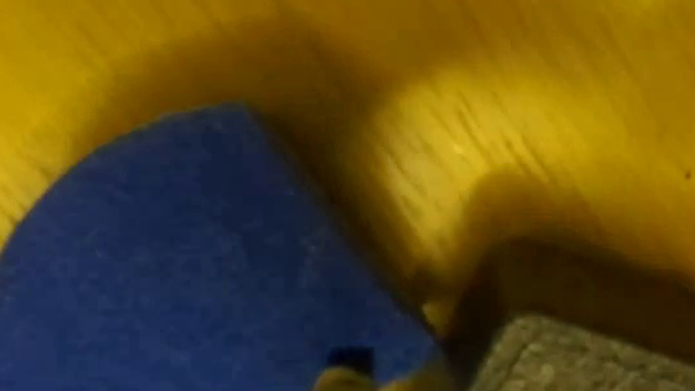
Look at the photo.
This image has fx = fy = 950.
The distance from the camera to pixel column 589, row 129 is 0.171 m.
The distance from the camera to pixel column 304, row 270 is 0.161 m.
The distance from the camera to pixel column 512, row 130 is 0.172 m.
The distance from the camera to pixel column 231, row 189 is 0.157 m.
